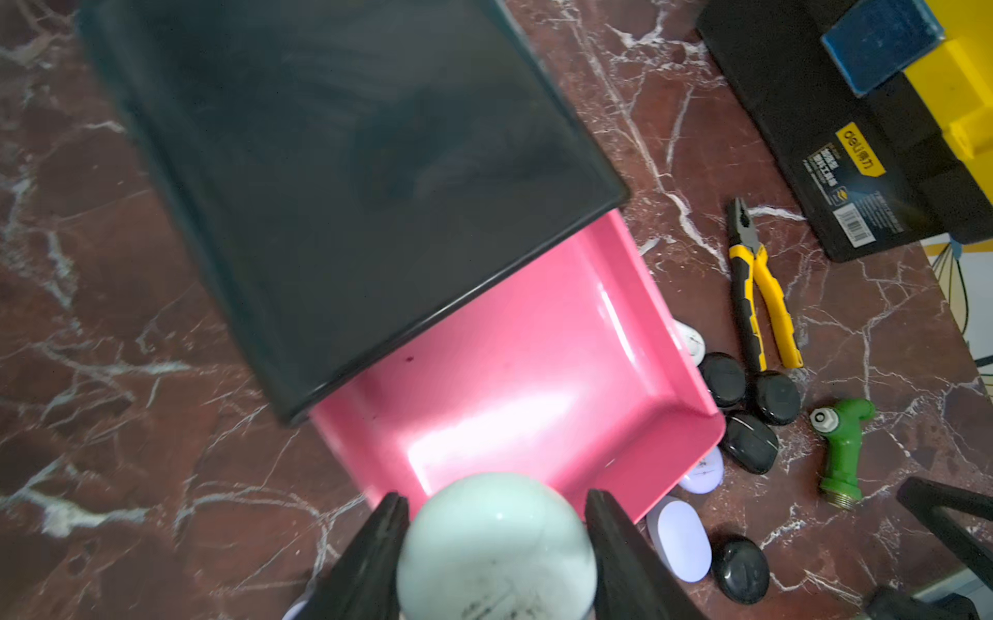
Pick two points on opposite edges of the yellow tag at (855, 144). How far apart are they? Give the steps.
Real span ≈ 5.4 cm
Endpoints: (844, 127), (876, 176)
Span in the image = √((876 - 844)² + (176 - 127)²) = 59 px
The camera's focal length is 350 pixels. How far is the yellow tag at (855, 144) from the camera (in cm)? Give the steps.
Depth = focal length · real span / span in the image = 350 · 5.4 / 59 = 32.0 cm
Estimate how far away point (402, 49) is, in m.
0.16
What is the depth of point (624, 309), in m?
0.21
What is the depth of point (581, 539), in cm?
8.0
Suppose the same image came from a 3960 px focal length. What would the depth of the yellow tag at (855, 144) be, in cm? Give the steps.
Depth = focal length · real span / span in the image = 3960 · 5.4 / 59 = 362.4 cm
